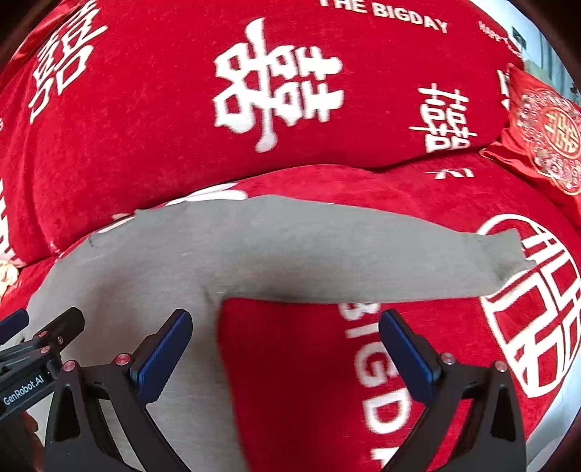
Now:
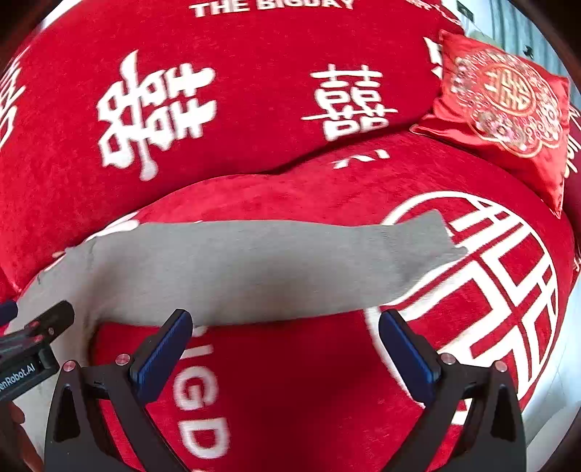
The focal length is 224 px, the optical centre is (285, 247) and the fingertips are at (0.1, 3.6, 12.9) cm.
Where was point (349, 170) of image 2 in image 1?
[447, 182]
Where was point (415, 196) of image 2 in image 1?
[498, 214]
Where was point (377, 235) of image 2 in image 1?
[477, 241]
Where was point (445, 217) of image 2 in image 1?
[520, 235]
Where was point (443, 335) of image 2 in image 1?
[519, 323]
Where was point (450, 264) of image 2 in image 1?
[523, 272]
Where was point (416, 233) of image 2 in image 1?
[504, 244]
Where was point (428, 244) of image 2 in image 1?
[511, 254]
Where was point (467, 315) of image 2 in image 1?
[533, 311]
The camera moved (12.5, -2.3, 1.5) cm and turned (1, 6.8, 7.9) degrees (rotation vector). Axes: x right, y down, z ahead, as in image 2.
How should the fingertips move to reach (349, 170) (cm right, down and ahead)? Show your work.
Match in image 1: (447, 182)
Lens distortion: too large to triangulate
Depth ≈ 31.1 cm
Right of the camera ≈ 9.6 cm
Down from the camera ≈ -11.5 cm
From the fingertips = (right, down, depth) - fingertips = (9.6, -11.5, 31.1) - (0.1, 3.6, 12.9) = (9.5, -15.1, 18.2) cm
Between the fingers? no
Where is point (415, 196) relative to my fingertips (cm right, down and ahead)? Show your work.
Match in image 1: (498, 214)
Lens distortion: too large to triangulate
Depth ≈ 25.2 cm
Right of the camera ≈ 17.1 cm
Down from the camera ≈ -6.7 cm
From the fingertips = (right, down, depth) - fingertips = (17.1, -6.7, 25.2) - (0.1, 3.6, 12.9) = (17.0, -10.3, 12.3) cm
Between the fingers? no
